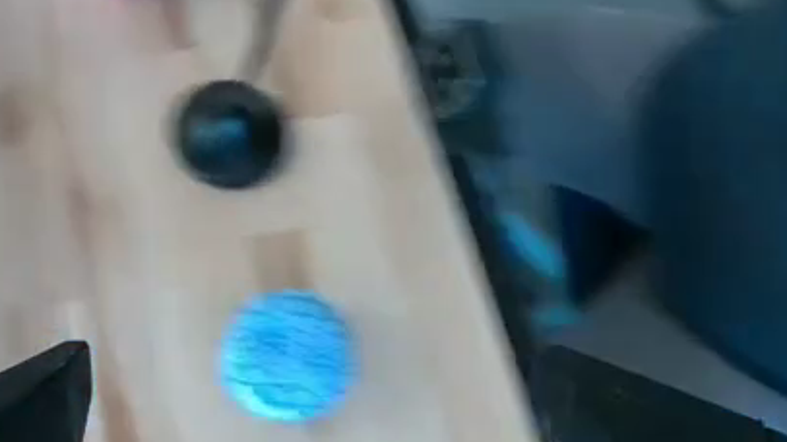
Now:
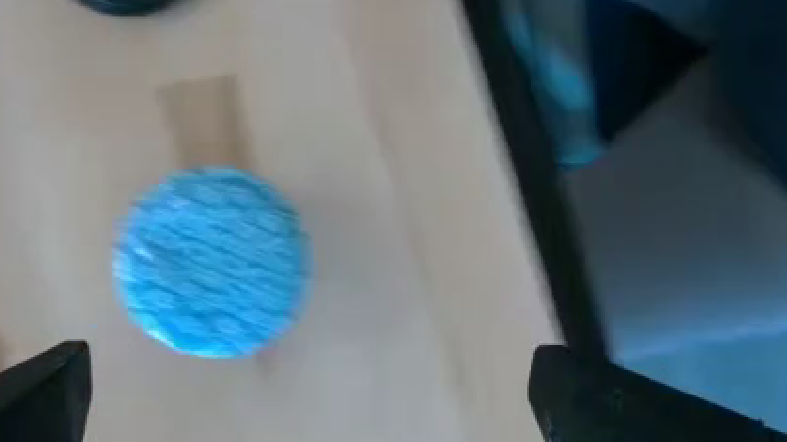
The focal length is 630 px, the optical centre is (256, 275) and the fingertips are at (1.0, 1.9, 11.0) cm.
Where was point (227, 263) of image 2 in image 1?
[302, 353]
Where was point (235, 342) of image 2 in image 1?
[306, 410]
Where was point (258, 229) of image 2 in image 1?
[323, 332]
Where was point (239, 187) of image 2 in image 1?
[310, 303]
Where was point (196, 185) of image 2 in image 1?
[281, 300]
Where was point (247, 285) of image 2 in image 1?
[316, 369]
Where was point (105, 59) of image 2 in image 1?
[213, 216]
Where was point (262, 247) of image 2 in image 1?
[326, 344]
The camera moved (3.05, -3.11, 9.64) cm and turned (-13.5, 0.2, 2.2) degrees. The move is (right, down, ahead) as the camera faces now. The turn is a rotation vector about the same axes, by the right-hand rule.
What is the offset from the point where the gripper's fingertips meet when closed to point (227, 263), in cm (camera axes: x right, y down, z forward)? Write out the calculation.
In image 1: (302, 353)
Lens distortion: small
Without the rotation = (302, 353) rotated by (13.5, -0.2, -2.2) degrees = (300, 202)
Shift in x = 300 − 227 = 73 px
Pixels from centre = 300 − 256 = 44 px
Depth = (focal length × move right − pixels from centre × move ahead) ÷ shift = (630 × 3.05 − 44 × 9.64) ÷ 73 = (1921.5 − 424.16) ÷ 73 = 1497.34 ÷ 73 = 20.5 cm
Right of the camera = (x − centre x) × depth ÷ focal length = (227 − 256) × 20.5 ÷ 630 = -0.9 cm
Down from the camera = (y − centre y) × depth ÷ focal length = (263 − 275) × 20.5 ÷ 630 = -0.4 cm
From the fingertips = (right, down, depth) − fingertips = (-0.9, -0.4, 20.5) − (1.0, 1.9, 11.0) = (-1.9, -2.3, 9.5) cm
Between the fingers? no
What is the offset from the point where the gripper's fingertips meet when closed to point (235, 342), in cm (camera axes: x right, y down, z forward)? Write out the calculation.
In image 1: (306, 410)
Lens distortion: small
Without the rotation = (306, 410) rotated by (13.5, -0.2, -2.2) degrees = (305, 258)
Shift in y = 258 − 342 = -84 px
Pixels from centre = 258 − 275 = -17 px
Depth = (focal length × move down − pixels from centre × move ahead) ÷ shift = (630 × (-3.11) − (-17) × 9.64) ÷ (-84) = (-1959.3 − (-163.88)) ÷ (-84) = -1795.42 ÷ (-84) = 21.4 cm
Right of the camera = (x − centre x) × depth ÷ focal length = (235 − 256) × 21.4 ÷ 630 = -0.7 cm
Down from the camera = (y − centre y) × depth ÷ focal length = (342 − 275) × 21.4 ÷ 630 = 2.3 cm
From the fingertips = (right, down, depth) − fingertips = (-0.7, 2.3, 21.4) − (1.0, 1.9, 11.0) = (-1.7, 0.4, 10.4) cm
Between the fingers? no
